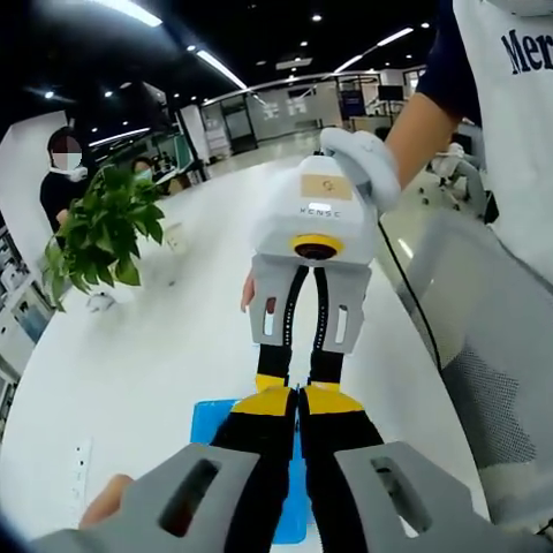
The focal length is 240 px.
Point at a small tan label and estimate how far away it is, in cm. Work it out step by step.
Location: (315, 184)
Edges: (302, 185), (351, 188)
Span in pixels = √((351 − 302)² + (188 − 185)²) = 49 px
Actual span ≈ 2.4 cm
Distance = focal length × actual span ÷ span in pixels = 240 × 2.4 ÷ 49 = 11.8 cm
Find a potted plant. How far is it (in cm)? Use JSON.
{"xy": [118, 210], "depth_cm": 40.5}
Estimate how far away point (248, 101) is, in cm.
469.2
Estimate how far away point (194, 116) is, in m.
4.67
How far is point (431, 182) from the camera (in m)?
2.63
